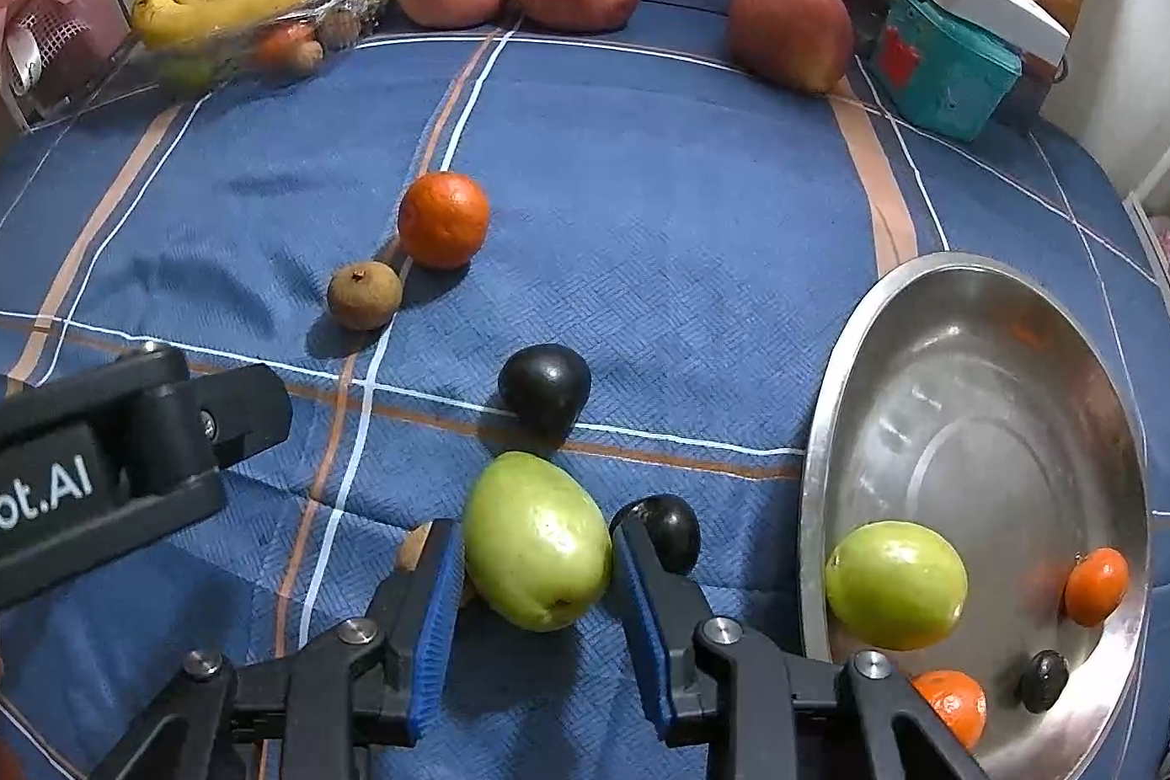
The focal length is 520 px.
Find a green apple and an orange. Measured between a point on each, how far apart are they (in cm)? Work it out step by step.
Green apple: pixel (536, 539), depth: about 11.7 cm
Orange: pixel (443, 209), depth: about 16.5 cm
Difference in the image plane: about 10.2 cm
Depth difference = 16.5 - 11.7 = 4.8 cm
Distance = sqrt(difference in the image plane^2 + depth difference^2) = sqrt(10.2^2 + 4.8^2) = 11.3 cm
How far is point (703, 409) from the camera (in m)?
0.164
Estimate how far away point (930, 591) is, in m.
0.107
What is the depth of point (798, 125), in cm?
21.3
